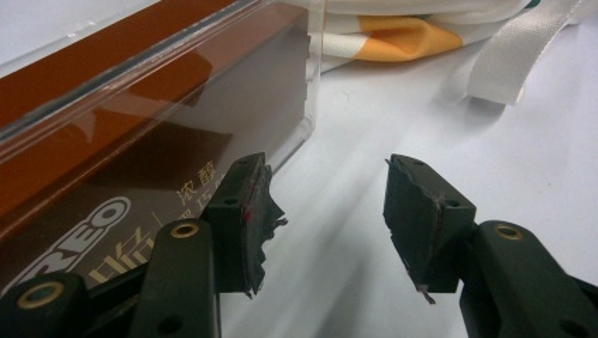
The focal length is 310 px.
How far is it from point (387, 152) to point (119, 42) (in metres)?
0.119

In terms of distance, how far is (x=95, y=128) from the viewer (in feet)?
0.229

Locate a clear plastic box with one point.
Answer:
(315, 85)

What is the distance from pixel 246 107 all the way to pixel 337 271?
6.9cm

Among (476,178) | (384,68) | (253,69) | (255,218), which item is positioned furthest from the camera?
(384,68)

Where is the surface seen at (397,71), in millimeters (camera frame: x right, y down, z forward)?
(61, -61, 191)

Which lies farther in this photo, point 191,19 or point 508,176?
point 508,176

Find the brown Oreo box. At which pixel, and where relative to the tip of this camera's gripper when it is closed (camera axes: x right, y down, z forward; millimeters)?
(127, 162), offset (-51, -9, -41)

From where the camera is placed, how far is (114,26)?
0.100m

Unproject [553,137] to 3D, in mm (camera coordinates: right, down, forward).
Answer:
(134, -17, 160)

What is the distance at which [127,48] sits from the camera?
0.092 m

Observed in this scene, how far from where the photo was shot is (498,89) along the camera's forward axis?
14.8cm

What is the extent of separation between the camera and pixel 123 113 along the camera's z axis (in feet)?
0.238

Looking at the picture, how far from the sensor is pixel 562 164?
0.149 m

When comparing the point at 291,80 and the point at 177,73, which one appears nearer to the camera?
the point at 177,73

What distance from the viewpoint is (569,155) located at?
15.2 centimetres

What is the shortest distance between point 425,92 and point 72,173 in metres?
0.175

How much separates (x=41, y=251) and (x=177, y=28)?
73 mm

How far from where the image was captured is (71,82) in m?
0.082
